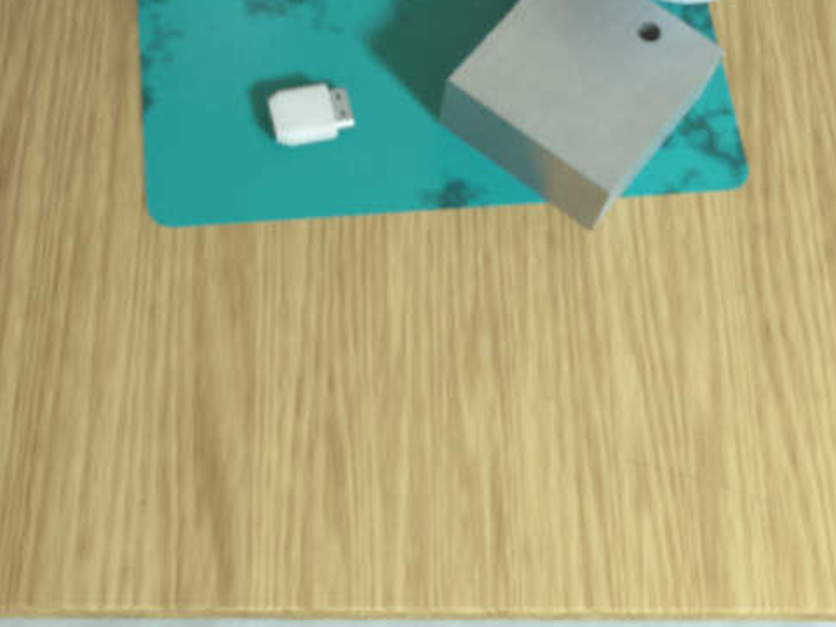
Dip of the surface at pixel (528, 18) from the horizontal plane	0°
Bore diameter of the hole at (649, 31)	0.5 in
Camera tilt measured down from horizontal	67°
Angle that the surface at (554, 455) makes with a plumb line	90°
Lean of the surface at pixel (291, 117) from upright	88°
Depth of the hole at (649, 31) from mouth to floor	0.5 in
